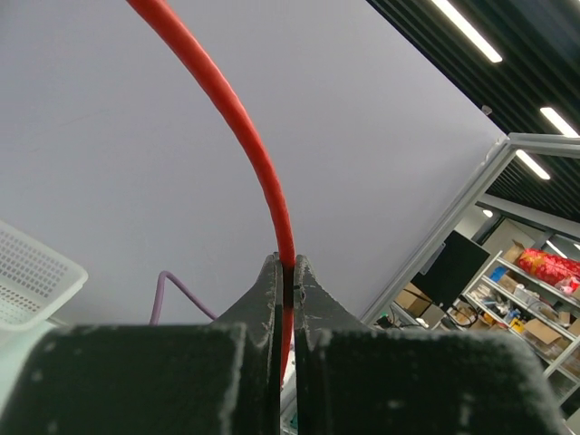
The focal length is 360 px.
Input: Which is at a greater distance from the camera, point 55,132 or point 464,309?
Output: Point 464,309.
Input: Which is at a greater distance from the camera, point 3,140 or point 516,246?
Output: Point 516,246.
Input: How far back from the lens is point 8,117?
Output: 0.709m.
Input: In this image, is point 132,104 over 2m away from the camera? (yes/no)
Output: No.
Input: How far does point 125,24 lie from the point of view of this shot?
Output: 0.689m.
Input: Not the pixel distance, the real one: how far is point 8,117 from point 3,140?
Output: 0.049m.
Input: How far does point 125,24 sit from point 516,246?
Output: 4.679m.
